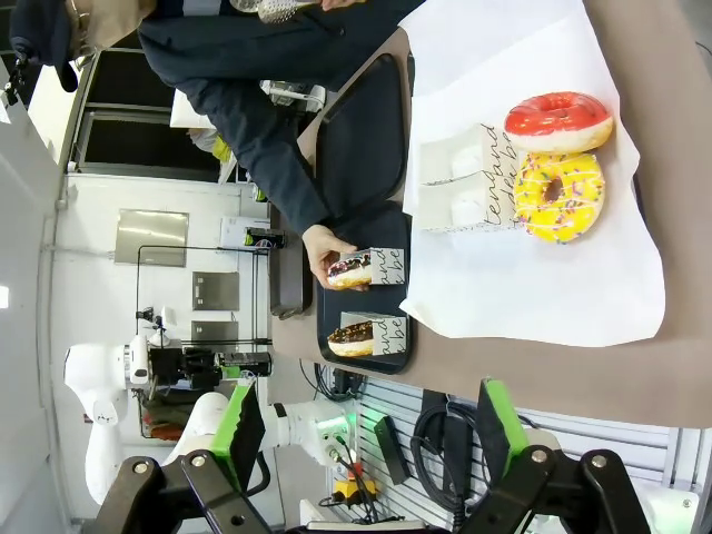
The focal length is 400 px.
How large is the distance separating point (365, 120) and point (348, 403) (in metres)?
0.704

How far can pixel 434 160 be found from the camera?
451 millimetres

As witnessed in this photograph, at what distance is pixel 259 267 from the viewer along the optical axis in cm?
483.9

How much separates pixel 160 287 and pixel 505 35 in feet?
15.406

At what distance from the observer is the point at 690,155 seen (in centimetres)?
23.0

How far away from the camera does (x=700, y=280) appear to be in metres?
0.228

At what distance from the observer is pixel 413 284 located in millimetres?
500

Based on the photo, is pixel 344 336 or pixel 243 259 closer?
pixel 344 336

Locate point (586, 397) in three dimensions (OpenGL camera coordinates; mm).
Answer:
(213, -114, -319)

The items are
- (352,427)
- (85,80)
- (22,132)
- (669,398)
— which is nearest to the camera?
(669,398)

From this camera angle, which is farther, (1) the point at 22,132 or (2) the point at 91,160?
(2) the point at 91,160

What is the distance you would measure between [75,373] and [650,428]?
899 mm

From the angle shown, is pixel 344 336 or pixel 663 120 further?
pixel 344 336

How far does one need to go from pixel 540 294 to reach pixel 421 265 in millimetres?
170

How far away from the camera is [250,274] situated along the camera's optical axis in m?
4.793

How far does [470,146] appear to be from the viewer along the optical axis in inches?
15.75

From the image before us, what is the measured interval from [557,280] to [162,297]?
472.4 centimetres

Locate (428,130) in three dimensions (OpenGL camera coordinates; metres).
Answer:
(0.094, 0.189, -0.500)

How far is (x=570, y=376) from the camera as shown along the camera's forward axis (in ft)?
1.108

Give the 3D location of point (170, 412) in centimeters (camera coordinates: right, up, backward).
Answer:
(-204.5, -150.7, -392.6)

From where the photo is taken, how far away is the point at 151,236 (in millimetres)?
4328

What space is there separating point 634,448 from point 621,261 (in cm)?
27.3

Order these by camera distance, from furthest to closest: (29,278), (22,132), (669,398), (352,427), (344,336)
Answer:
(29,278) > (22,132) > (352,427) > (344,336) > (669,398)
